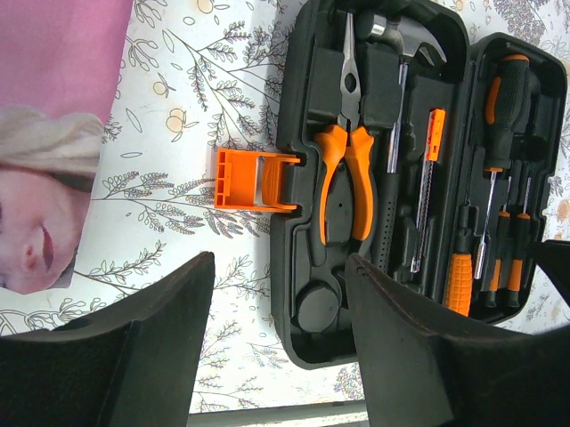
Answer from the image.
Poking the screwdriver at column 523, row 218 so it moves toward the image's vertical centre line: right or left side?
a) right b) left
a
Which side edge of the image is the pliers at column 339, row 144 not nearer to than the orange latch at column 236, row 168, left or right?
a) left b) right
a
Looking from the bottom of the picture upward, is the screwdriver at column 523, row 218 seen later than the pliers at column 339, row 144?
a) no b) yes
a
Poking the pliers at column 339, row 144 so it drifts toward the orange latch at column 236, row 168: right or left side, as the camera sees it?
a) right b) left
a
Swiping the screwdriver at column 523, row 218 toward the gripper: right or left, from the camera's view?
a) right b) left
b
